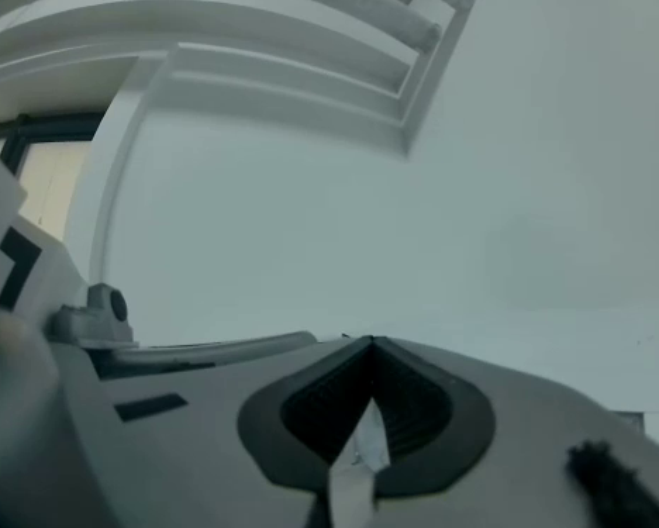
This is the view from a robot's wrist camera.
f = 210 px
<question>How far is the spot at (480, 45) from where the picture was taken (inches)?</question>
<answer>13in</answer>
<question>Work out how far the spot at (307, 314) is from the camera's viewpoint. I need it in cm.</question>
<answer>56cm</answer>
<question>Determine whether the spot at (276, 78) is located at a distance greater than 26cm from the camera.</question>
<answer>yes</answer>
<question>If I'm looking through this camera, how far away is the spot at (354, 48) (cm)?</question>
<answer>61cm</answer>
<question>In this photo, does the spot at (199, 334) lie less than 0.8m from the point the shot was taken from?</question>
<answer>yes</answer>
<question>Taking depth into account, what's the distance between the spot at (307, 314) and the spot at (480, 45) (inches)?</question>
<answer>37in</answer>
